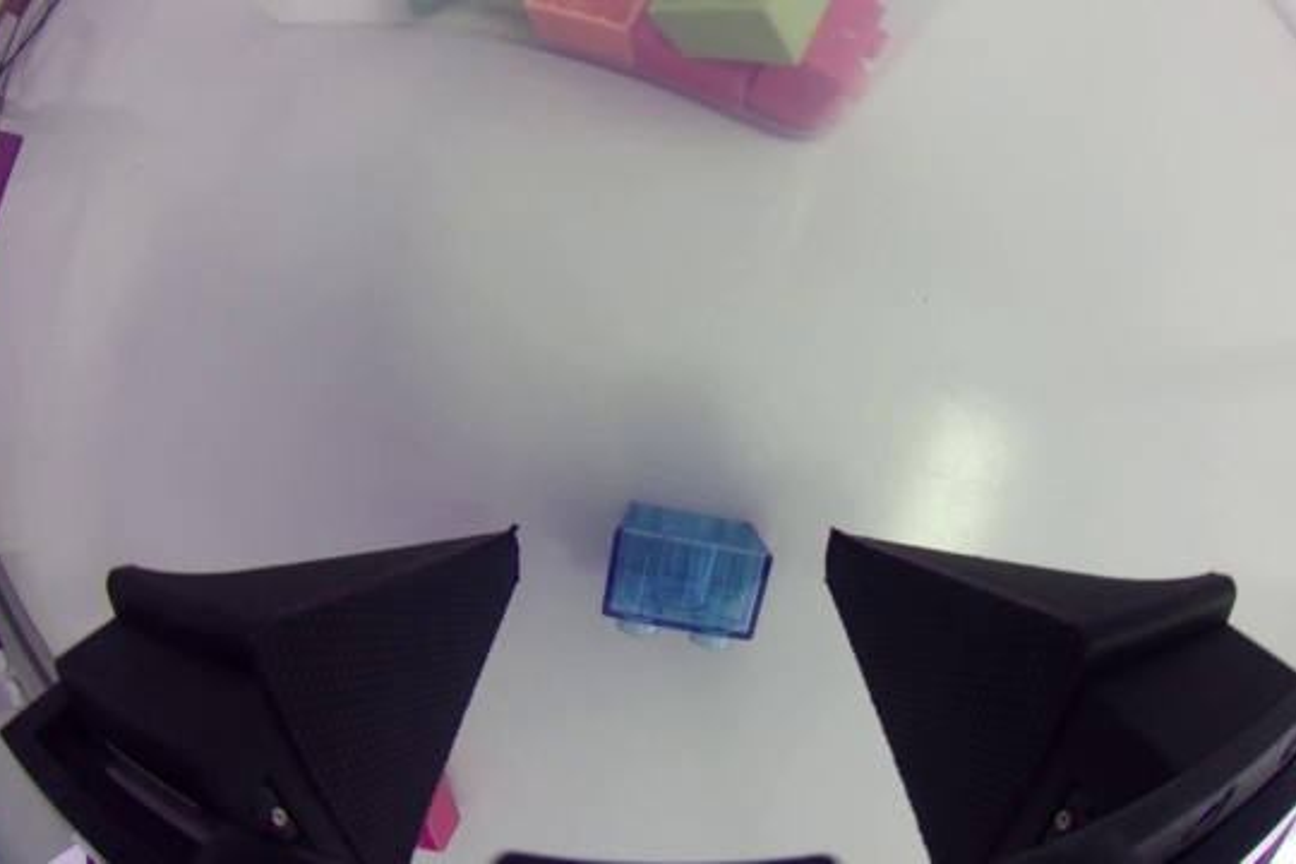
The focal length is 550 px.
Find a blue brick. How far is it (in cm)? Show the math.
Location: (690, 577)
Edge pixels: (610, 561), (764, 590)
Size in the image = √((764 − 610)² + (590 − 561)²) = 157 px
Actual size ≈ 3.1 cm
Distance from the camera = focal length × actual size ÷ size in the image = 550 × 3.1 ÷ 157 = 10.9 cm
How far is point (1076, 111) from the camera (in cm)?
13.7
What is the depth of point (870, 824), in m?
0.13
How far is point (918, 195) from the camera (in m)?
0.14
